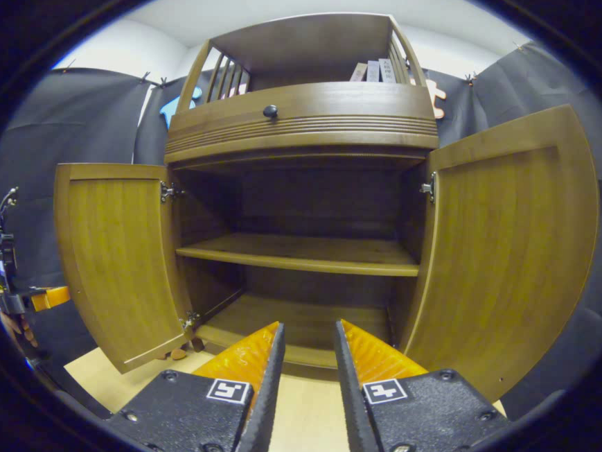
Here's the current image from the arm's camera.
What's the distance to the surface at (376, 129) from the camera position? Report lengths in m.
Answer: 0.313
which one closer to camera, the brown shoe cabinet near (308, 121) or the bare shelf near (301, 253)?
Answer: brown shoe cabinet
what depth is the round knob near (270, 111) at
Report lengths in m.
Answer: 0.339
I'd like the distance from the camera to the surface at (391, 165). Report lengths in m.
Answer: 0.429
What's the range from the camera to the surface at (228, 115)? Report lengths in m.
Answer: 0.379
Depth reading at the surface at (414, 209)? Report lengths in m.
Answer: 0.413
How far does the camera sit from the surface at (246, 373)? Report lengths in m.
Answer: 0.080
